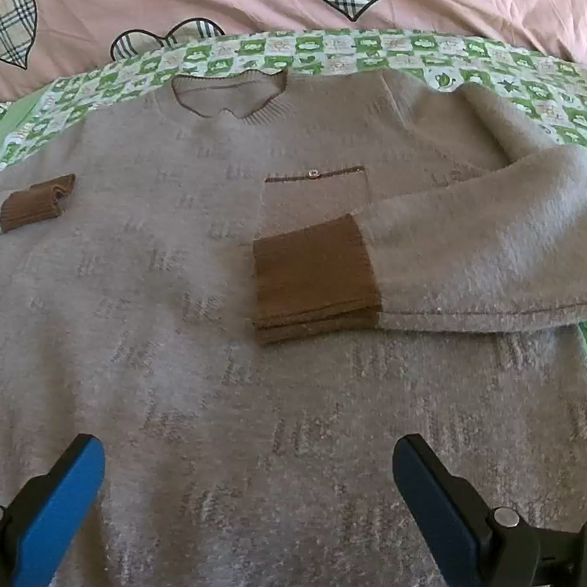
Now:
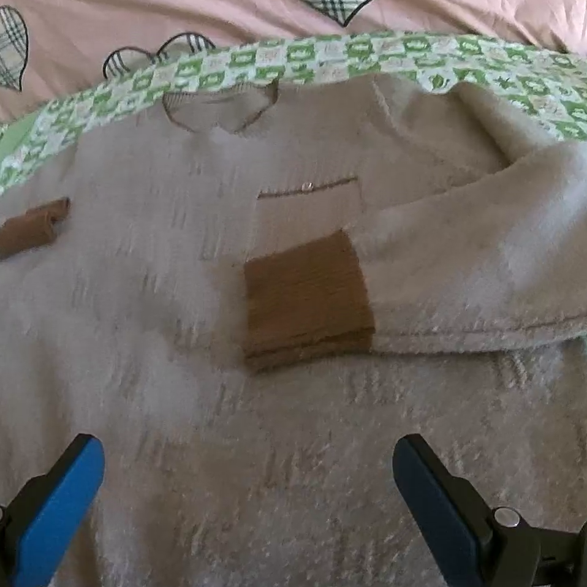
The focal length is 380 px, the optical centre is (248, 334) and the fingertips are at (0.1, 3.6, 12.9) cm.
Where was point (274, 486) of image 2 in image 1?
[283, 454]
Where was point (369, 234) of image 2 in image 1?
[375, 221]
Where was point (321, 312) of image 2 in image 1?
[329, 290]
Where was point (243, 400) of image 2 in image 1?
[251, 372]
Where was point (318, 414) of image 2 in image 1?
[326, 386]
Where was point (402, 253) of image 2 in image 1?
[407, 240]
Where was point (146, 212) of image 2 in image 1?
[155, 191]
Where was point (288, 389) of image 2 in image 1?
[296, 362]
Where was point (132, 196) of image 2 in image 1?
[140, 175]
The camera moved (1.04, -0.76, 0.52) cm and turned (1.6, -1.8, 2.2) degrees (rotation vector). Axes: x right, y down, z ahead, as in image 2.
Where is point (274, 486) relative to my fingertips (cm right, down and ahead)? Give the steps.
In image 1: (283, 454)
Lens distortion: small
With the camera's turn undone = (283, 454) rotated by (-1.6, 1.8, -2.2) degrees = (300, 465)
Shift in x = 300 - 274 = 26 px
Pixels from centre = 300 - 248 = 52 px
Depth = (focal length * move right - pixels from centre * move ahead) / shift = (380 * 1.04 - 52 * 0.52) / 26 = (395.2 - 27.04) / 26 = 368.16 / 26 = 14.2 cm
Right of the camera: about 1.1 cm
Down from the camera: about 6.1 cm
From the fingertips = (right, down, depth) - fingertips = (1.1, 6.1, 14.2) - (0.1, 3.6, 12.9) = (1.0, 2.5, 1.3) cm
Between the fingers? no
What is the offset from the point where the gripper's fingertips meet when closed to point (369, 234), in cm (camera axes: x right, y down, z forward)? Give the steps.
In image 1: (375, 221)
Lens distortion: too large to triangulate
Estimated depth: about 19.5 cm
Right of the camera: about 6.6 cm
Down from the camera: about -5.4 cm
From the fingertips = (right, down, depth) - fingertips = (6.6, -5.4, 19.5) - (0.1, 3.6, 12.9) = (6.5, -9.0, 6.6) cm
Between the fingers? no
